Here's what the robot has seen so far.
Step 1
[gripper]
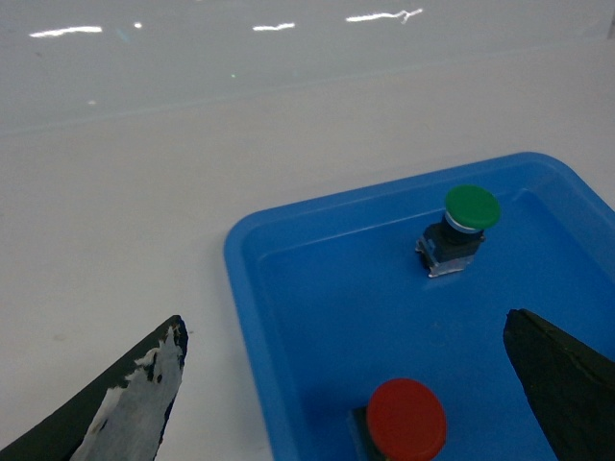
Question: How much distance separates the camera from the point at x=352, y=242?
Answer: around 33.6 centimetres

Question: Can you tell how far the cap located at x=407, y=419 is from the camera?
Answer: around 18.5 centimetres

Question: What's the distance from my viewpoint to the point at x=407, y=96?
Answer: around 48.0 centimetres

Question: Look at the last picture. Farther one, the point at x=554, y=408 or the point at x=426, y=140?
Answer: the point at x=426, y=140

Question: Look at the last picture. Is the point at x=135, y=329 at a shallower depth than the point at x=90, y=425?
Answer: nope

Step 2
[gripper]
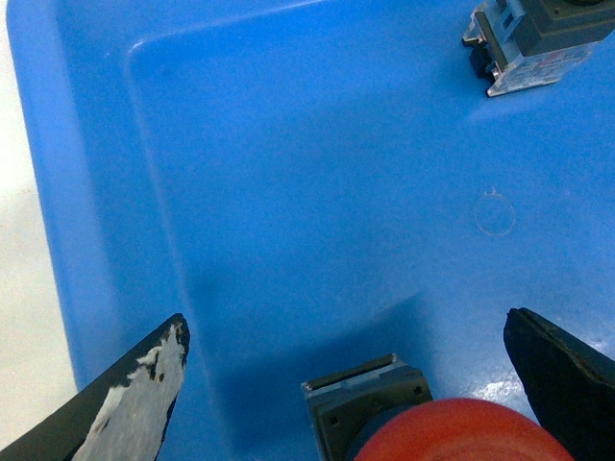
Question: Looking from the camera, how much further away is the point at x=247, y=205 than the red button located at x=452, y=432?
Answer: around 7.5 centimetres

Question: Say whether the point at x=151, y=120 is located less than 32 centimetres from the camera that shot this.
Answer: yep

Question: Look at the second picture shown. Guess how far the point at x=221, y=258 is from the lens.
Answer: around 12.7 centimetres

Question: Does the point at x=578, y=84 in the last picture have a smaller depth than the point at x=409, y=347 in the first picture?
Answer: yep

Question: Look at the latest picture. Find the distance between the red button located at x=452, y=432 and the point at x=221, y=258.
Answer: around 9.0 centimetres

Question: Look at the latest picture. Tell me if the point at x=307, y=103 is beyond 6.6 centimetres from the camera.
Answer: yep

